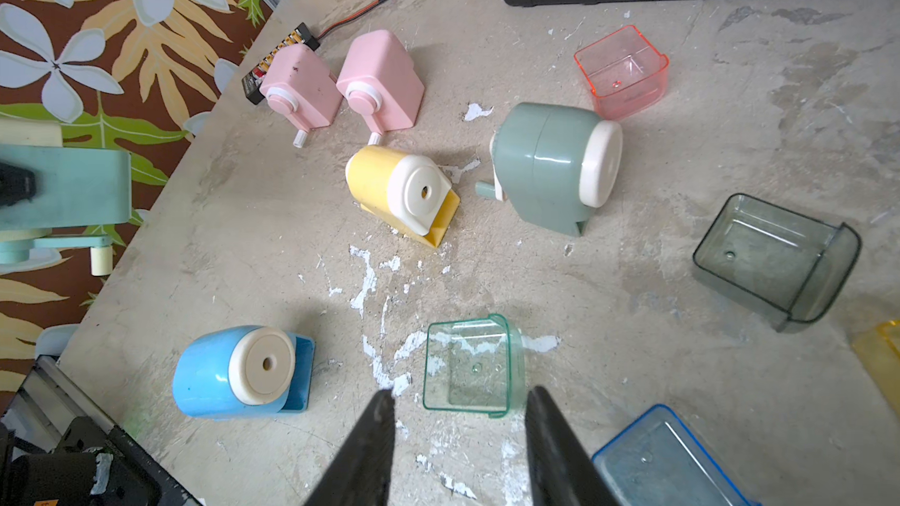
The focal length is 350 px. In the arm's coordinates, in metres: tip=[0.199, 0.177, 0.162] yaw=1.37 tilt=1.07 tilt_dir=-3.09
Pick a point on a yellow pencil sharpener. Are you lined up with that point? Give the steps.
Yellow pencil sharpener: pixel (401, 187)
Spot straight below the gripper: (566, 426)
Offset right in the picture ≈ -0.076 m
Offset up in the picture ≈ 0.132 m
Picture right, in the arm's axes = (cos(yaw), sin(yaw)) = (cos(1.37), sin(1.37)) = (0.199, 0.980)
Picture up, in the arm's axes = (-sin(yaw), cos(yaw)) = (-0.980, 0.199)
Move = offset right × picture right + offset up × picture up = -0.076 × (0.199, 0.980) + 0.132 × (-0.980, 0.199) = (-0.144, -0.048) m
Target = tip + move = (0.199, 0.177) + (-0.144, -0.048) = (0.055, 0.129) m
Length of the move = √((-0.144)² + (-0.048)²) = 0.152 m
Lined up (within 0.02 m)? 0.152 ≥ 0.02, so no
